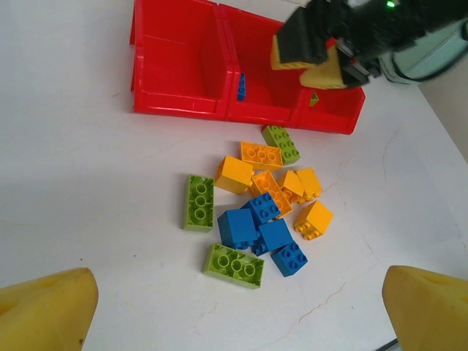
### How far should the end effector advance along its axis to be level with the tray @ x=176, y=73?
Estimated 38.8 centimeters.

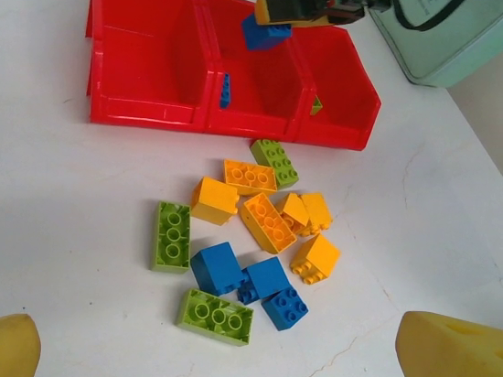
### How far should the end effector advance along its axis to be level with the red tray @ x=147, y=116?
Estimated 29.6 centimeters.

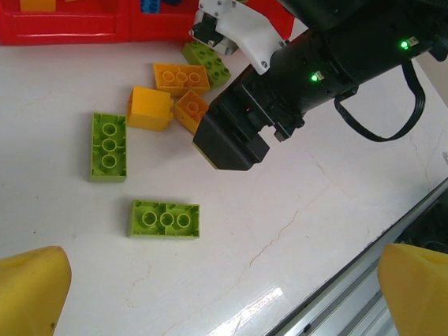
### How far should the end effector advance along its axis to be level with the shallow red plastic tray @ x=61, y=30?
Estimated 24.4 centimeters.

